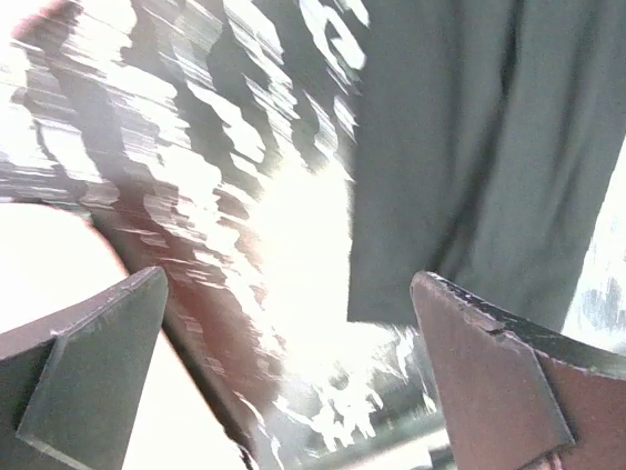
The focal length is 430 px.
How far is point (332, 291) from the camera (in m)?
0.386
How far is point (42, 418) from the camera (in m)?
0.077
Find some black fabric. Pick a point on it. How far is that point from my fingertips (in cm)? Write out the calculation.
Where the fingertips would meet: pixel (289, 280), depth: about 14.9 cm
Black fabric: pixel (504, 76), depth: about 33.4 cm
Ahead = object depth - fingertip depth = 33.4 - 14.9 = 18.5 cm
Right of the fingertips: about 16.5 cm
Down from the fingertips: about -13.4 cm
Distance = sqrt(ahead^2 + right^2 + down^2) = sqrt(18.5^2 + 16.5^2 + (-13.4)^2) = 28.2 cm
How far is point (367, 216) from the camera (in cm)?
36.9
